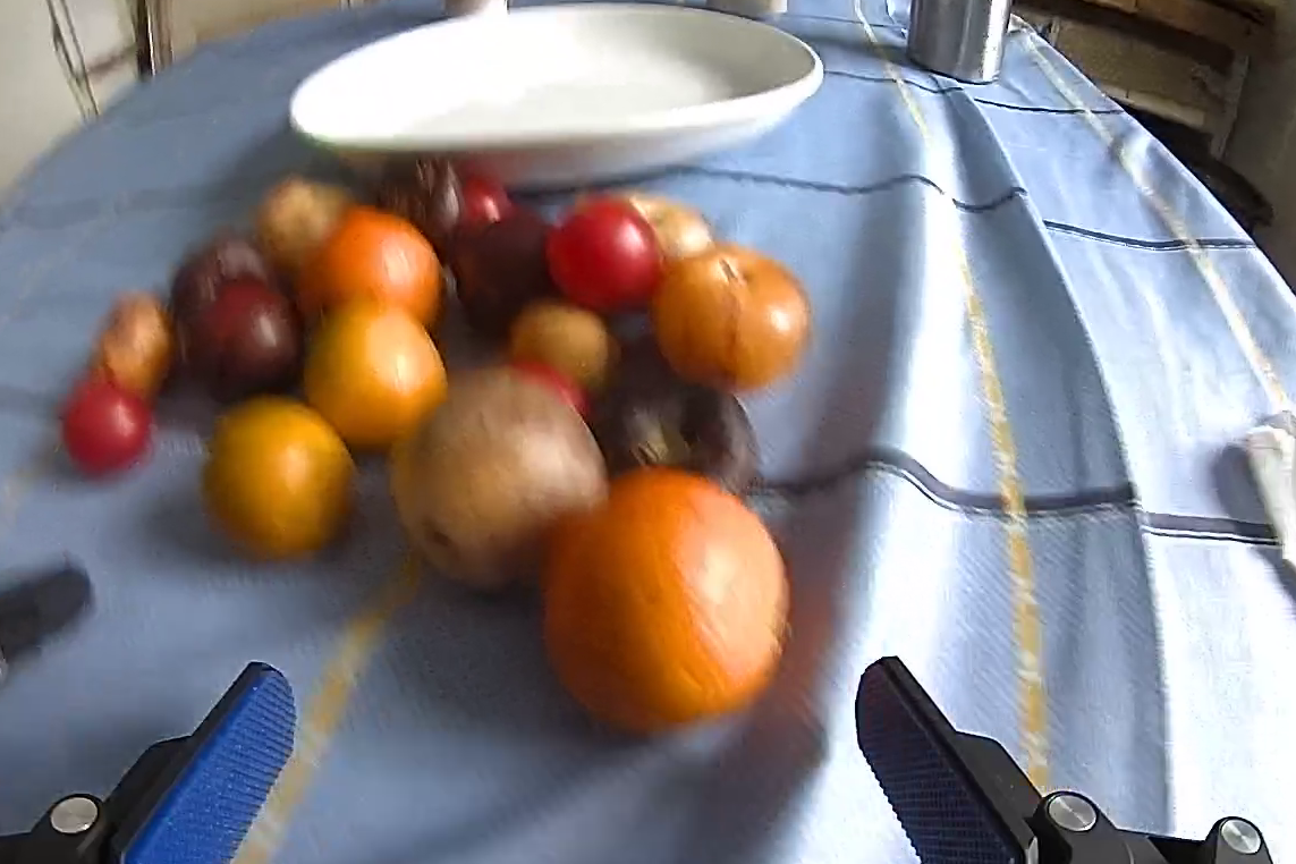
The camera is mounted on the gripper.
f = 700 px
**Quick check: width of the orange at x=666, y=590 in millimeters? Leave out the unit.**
41

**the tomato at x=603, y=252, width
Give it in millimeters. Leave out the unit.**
29

